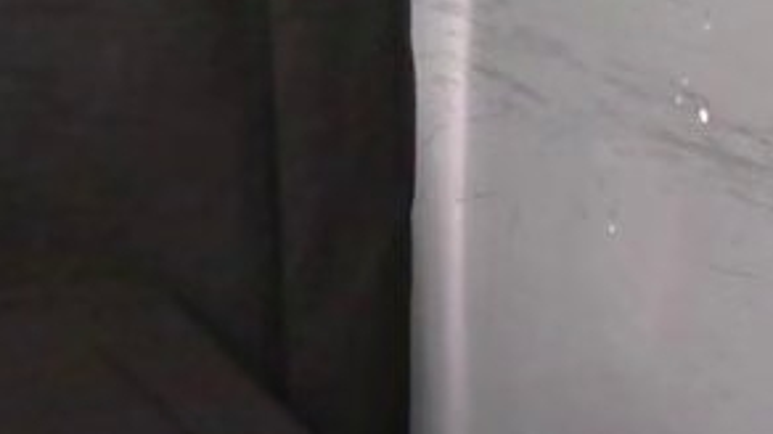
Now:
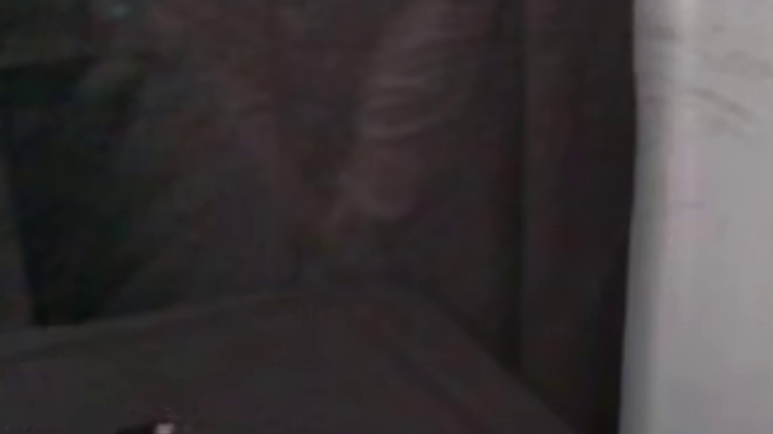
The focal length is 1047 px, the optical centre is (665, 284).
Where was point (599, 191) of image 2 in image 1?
[374, 179]
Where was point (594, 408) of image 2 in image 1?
[380, 415]
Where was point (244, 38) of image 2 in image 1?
out of view
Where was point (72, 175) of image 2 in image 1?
out of view
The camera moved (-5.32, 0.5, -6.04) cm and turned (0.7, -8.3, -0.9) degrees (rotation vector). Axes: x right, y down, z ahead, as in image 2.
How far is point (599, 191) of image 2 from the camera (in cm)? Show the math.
In image 1: (374, 179)
Lens distortion: small
With the camera's turn undone = (374, 179) rotated by (-0.7, 8.3, 0.9) degrees = (534, 191)
Shift in x = 534 − 599 = -65 px
Pixels from centre = 534 − 665 = -131 px
Depth = (focal length × move right − pixels from centre × move ahead) / shift = (1047 × (-5.32) − (-131) × (-6.04)) / (-65) = (-5570.04 − 791.24) / (-65) = -6361.28 / (-65) = 97.9 cm
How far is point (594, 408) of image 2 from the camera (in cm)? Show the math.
In image 1: (380, 415)
Lens distortion: small
With the camera's turn undone = (380, 415) rotated by (-0.7, 8.3, 0.9) degrees = (535, 421)
Shift in x = 535 − 594 = -59 px
Pixels from centre = 535 − 665 = -130 px
Depth = (focal length × move right − pixels from centre × move ahead) / shift = (1047 × (-5.32) − (-130) × (-6.04)) / (-59) = (-5570.04 − 785.2) / (-59) = -6355.24 / (-59) = 107.7 cm
